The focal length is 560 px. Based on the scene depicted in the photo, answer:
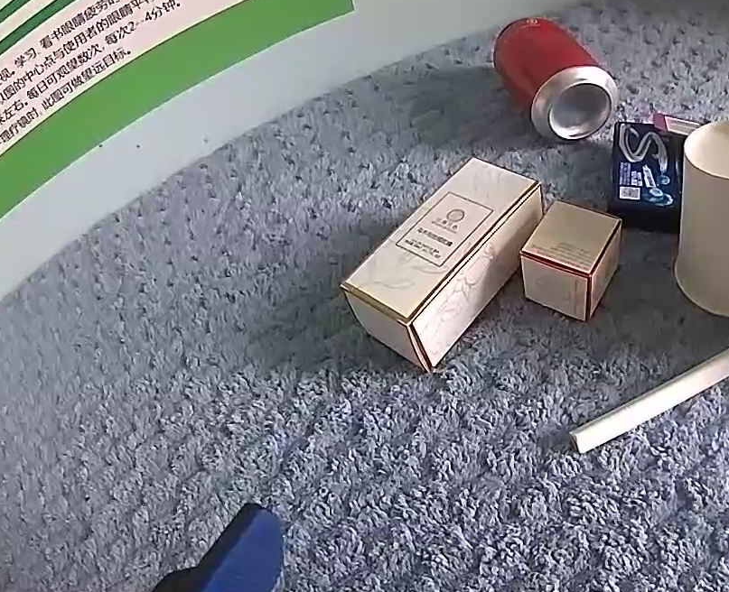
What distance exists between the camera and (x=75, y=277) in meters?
0.467

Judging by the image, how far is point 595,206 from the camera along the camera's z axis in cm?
32.9

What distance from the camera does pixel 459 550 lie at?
232mm

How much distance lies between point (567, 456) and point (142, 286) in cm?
33.8

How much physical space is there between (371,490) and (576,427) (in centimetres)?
10.6

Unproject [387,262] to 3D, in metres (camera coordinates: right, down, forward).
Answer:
(0.011, -0.017, 0.285)

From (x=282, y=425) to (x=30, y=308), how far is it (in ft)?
1.106

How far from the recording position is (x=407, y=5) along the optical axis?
1.565 feet

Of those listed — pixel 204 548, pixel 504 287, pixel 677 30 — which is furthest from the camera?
pixel 677 30

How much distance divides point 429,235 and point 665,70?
0.971 ft

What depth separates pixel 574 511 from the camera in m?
0.224

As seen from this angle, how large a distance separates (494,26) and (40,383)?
0.530 m

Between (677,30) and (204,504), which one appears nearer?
(204,504)

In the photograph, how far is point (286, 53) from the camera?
0.475 metres

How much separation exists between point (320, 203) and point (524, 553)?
28.0cm

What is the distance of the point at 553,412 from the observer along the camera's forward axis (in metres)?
0.258

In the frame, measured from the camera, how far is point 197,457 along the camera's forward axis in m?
0.309

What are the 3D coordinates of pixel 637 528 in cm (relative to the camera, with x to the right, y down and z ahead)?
(11.8, 10.3, 20.9)

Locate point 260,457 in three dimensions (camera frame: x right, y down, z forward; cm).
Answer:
(-6.0, 8.6, 29.5)

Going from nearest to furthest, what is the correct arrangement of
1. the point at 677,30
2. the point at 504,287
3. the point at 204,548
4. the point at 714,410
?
the point at 714,410 → the point at 204,548 → the point at 504,287 → the point at 677,30

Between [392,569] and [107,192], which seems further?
[107,192]

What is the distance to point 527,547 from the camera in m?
0.223

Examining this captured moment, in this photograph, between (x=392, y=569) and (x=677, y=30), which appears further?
(x=677, y=30)
